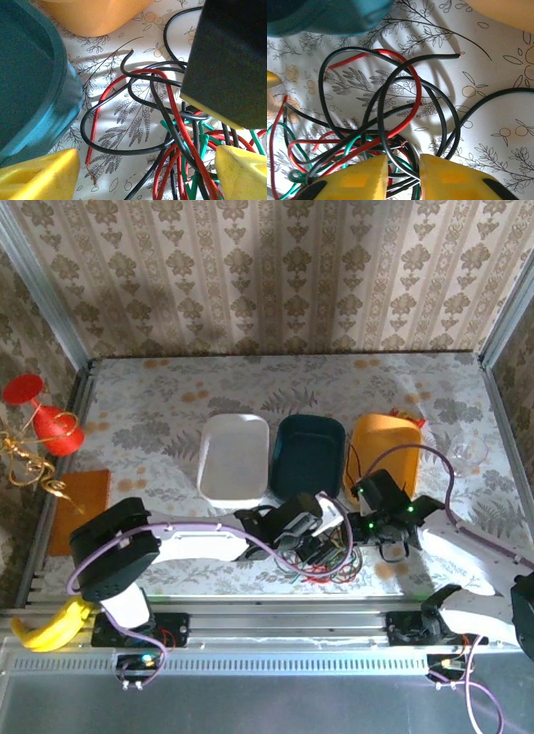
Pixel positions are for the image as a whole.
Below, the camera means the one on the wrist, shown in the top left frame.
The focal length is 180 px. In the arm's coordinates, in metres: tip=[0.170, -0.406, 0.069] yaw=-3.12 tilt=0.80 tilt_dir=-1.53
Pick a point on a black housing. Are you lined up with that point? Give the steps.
Black housing: pixel (241, 50)
Spot straight below the gripper: (147, 155)
Gap right in the picture ≈ 0.029 m
Gap up in the picture ≈ 0.028 m
Picture right, in the arm's axes = (cos(yaw), sin(yaw)) = (cos(-3.12), sin(-3.12)) = (-1.000, -0.022)
Picture up, in the arm's axes = (-sin(yaw), cos(yaw)) = (0.022, -1.000)
Move = gap right * picture right + gap up * picture up = 0.029 * (-1.000, -0.022) + 0.028 * (0.022, -1.000) = (-0.028, -0.029) m
Goal = tip + move = (0.170, -0.406) + (-0.028, -0.029) = (0.142, -0.435) m
Length of the move = sqrt((-0.028)^2 + (-0.029)^2) = 0.040 m
Lined up (within 0.02 m)? 0.040 >= 0.02, so no
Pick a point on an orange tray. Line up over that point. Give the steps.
Orange tray: pixel (101, 5)
Spot straight below the gripper: (147, 155)
Gap right in the picture ≈ -0.033 m
Gap up in the picture ≈ 0.106 m
Picture right, in the arm's axes = (cos(yaw), sin(yaw)) = (cos(-3.12), sin(-3.12)) = (-1.000, -0.022)
Picture up, in the arm's axes = (-sin(yaw), cos(yaw)) = (0.022, -1.000)
Move = gap right * picture right + gap up * picture up = -0.033 * (-1.000, -0.022) + 0.106 * (0.022, -1.000) = (0.035, -0.105) m
Goal = tip + move = (0.170, -0.406) + (0.035, -0.105) = (0.205, -0.511) m
Length of the move = sqrt(0.035^2 + (-0.105)^2) = 0.111 m
Lined up before the move (within 0.02 m)? 0.111 >= 0.02, so no
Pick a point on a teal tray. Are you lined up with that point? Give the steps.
Teal tray: pixel (28, 73)
Spot straight below the gripper: (147, 155)
Gap right in the picture ≈ -0.111 m
Gap up in the picture ≈ 0.074 m
Picture right, in the arm's axes = (cos(yaw), sin(yaw)) = (cos(-3.12), sin(-3.12)) = (-1.000, -0.022)
Picture up, in the arm's axes = (-sin(yaw), cos(yaw)) = (0.022, -1.000)
Move = gap right * picture right + gap up * picture up = -0.111 * (-1.000, -0.022) + 0.074 * (0.022, -1.000) = (0.113, -0.072) m
Goal = tip + move = (0.170, -0.406) + (0.113, -0.072) = (0.283, -0.478) m
Length of the move = sqrt(0.113^2 + (-0.072)^2) = 0.134 m
Lined up (within 0.02 m)? 0.134 >= 0.02, so no
